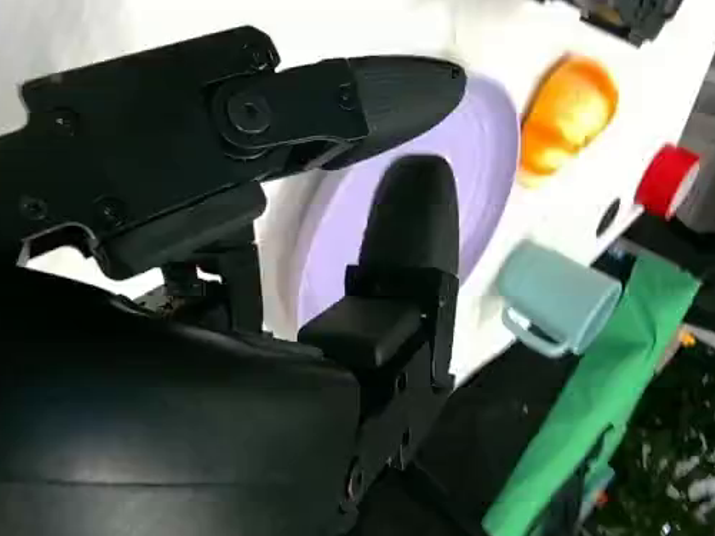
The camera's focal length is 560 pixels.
larger camera distance the point at (661, 250) or the point at (655, 123) = the point at (661, 250)
deeper object, the point at (492, 343) vs the point at (579, 133) = the point at (492, 343)
lens-to-point at (587, 460) distance = 112.7 centimeters
the point at (486, 418) distance from lens = 94.3 centimeters
